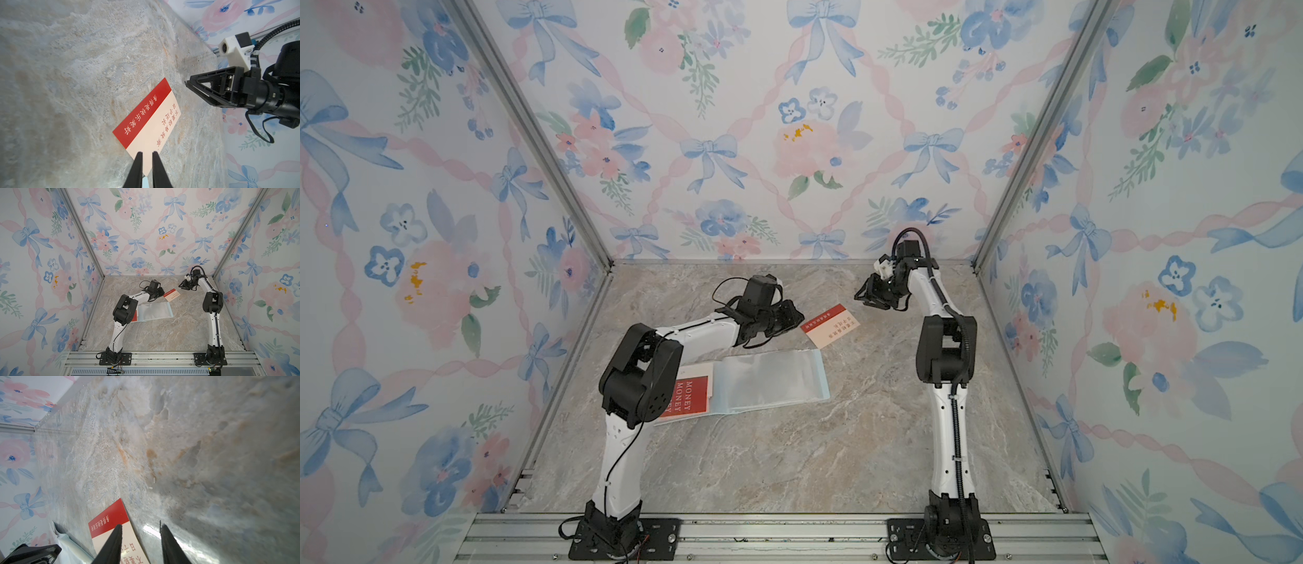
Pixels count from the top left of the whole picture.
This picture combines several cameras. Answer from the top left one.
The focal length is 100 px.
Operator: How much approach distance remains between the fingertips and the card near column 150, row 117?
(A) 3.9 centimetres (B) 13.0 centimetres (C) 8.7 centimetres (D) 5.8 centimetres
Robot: C
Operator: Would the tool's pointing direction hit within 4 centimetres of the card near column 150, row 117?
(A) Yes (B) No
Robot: A
